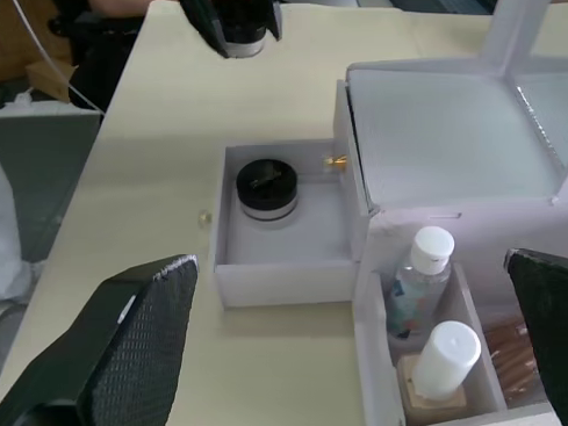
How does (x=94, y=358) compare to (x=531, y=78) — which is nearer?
(x=94, y=358)

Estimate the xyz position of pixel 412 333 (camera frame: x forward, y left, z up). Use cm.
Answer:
(30.9, -9.0, -8.4)

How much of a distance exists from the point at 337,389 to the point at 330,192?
17.9 cm

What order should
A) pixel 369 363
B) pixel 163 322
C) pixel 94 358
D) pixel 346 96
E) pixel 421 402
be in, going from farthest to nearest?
pixel 346 96 > pixel 369 363 > pixel 421 402 > pixel 163 322 > pixel 94 358

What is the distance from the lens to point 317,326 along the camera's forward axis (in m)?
0.34

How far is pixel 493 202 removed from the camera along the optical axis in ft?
0.86

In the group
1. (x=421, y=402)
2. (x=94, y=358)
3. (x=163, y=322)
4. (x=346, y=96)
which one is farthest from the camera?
(x=346, y=96)

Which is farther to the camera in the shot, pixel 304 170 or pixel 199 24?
pixel 304 170

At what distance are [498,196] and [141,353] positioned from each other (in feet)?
0.82

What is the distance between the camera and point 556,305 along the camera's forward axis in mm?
81

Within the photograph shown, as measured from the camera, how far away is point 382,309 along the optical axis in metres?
0.28

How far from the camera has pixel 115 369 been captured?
0.06 m

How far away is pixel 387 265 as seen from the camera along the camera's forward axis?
0.985 ft

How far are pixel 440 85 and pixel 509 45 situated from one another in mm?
64

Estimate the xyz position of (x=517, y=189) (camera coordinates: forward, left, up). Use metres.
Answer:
(0.271, -0.143, 0.014)

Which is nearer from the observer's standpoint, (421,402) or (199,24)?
(421,402)

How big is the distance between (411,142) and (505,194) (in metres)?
0.07

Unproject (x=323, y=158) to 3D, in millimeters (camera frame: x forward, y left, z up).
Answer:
(412, -36, 49)

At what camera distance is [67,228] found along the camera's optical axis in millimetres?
409

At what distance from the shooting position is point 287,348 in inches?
13.05

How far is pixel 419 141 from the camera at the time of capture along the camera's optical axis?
1.010 ft

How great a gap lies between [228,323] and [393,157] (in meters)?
0.17
